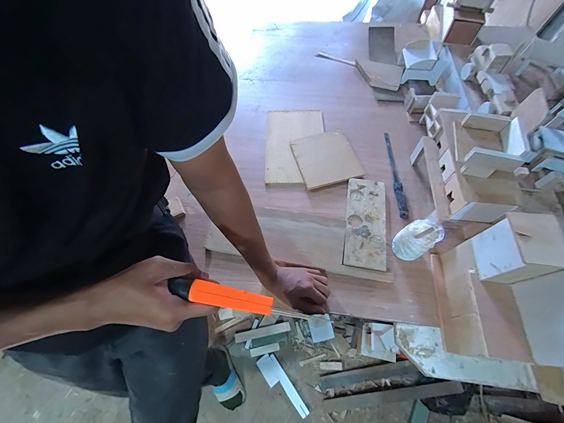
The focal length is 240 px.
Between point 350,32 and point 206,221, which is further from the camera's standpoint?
point 350,32

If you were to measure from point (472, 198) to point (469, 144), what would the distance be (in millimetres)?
117

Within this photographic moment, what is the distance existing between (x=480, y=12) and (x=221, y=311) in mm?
1516

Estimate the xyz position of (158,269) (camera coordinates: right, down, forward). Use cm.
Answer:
(-13.6, 6.4, 26.9)

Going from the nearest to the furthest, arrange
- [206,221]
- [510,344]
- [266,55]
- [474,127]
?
[510,344]
[474,127]
[206,221]
[266,55]

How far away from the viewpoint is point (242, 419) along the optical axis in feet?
3.345

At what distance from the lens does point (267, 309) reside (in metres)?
0.315

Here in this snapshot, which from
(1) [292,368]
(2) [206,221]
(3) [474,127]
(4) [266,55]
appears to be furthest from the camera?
(1) [292,368]

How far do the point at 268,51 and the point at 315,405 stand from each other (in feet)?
4.810

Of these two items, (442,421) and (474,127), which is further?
(442,421)

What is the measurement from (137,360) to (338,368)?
0.929m

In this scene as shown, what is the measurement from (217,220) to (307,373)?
1010 mm

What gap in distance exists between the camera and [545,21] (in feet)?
3.544

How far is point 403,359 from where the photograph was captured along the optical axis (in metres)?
1.046

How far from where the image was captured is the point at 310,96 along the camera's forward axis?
86.4cm

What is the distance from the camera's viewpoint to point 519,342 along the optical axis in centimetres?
37.9

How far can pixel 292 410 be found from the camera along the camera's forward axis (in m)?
1.020

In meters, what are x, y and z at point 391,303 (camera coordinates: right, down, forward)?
(0.237, 0.198, 0.526)

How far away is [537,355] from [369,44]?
3.474ft

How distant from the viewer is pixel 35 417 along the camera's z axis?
3.406 feet

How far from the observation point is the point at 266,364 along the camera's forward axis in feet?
3.574

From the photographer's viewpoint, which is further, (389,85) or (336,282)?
(389,85)

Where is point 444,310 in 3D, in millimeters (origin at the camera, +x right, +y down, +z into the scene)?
(336, 205, 503)
